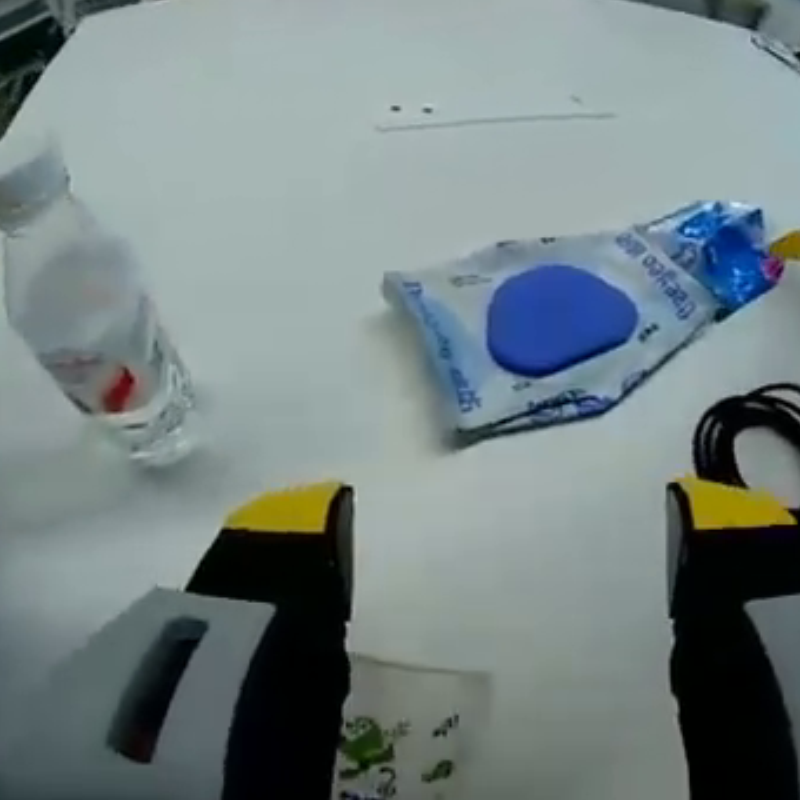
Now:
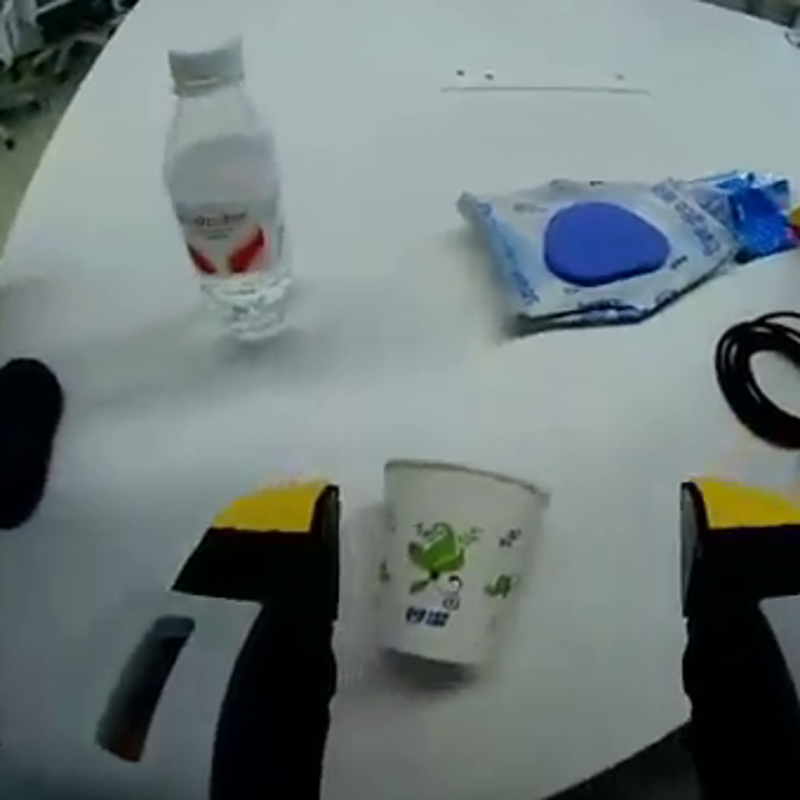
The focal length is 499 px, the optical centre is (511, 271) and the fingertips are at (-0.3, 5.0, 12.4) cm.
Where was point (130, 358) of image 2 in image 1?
[44, 480]
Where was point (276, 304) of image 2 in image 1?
[180, 421]
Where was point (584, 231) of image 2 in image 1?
[536, 305]
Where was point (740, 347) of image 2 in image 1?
[723, 426]
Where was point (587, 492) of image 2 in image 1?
[551, 609]
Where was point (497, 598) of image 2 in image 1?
[450, 738]
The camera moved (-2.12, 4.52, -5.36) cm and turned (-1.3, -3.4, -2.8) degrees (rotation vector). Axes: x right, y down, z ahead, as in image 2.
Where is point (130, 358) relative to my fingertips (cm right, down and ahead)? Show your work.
In image 1: (44, 480)
Lens distortion: too large to triangulate
Depth by eye: about 22.9 cm
Right of the camera: about -22.6 cm
Down from the camera: about 5.2 cm
From the fingertips = (right, down, depth) - fingertips = (-22.6, 5.2, 22.9) - (-0.3, 5.0, 12.4) = (-22.3, 0.2, 10.5) cm
Would the fingertips close on that exact spot? no
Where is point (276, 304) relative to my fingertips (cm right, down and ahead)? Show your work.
In image 1: (180, 421)
Lens distortion: too large to triangulate
Depth by eye: about 25.2 cm
Right of the camera: about -12.9 cm
Down from the camera: about 1.8 cm
From the fingertips = (right, down, depth) - fingertips = (-12.9, 1.8, 25.2) - (-0.3, 5.0, 12.4) = (-12.6, -3.2, 12.8) cm
Would the fingertips close on that exact spot? no
